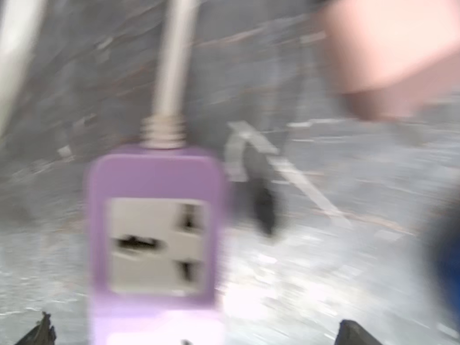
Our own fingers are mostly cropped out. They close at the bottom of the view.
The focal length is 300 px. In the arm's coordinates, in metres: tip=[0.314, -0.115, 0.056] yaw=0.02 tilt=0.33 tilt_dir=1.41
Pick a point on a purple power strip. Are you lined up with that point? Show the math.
Purple power strip: at (154, 243)
Going straight down, the gripper lands at: (191, 306)
Offset right in the image ≈ -0.014 m
Offset up in the image ≈ 0.024 m
Image right, in the arm's axes = (cos(yaw), sin(yaw)) = (cos(0.02), sin(0.02)) = (1.000, 0.020)
Image up, in the arm's axes = (-sin(yaw), cos(yaw)) = (-0.020, 1.000)
Move = offset right × image right + offset up × image up = -0.014 × (1.000, 0.020) + 0.024 × (-0.020, 1.000) = (-0.014, 0.024) m
New position = tip + move = (0.314, -0.115) + (-0.014, 0.024) = (0.300, -0.091) m
Length of the move = √((-0.014)² + 0.024²) = 0.028 m
Lined up (within 0.02 m)? 0.028 ≥ 0.02, so no
